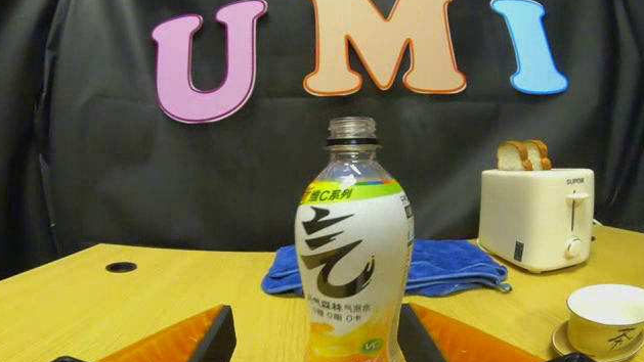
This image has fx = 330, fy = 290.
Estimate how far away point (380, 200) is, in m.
0.157
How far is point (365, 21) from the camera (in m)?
0.654
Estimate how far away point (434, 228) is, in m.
0.696
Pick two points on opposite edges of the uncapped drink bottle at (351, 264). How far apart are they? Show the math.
Real span ≈ 5.7 cm
Opposite edges: (299, 264), (408, 264)
Span in pixels = 408 - 299 = 109 px
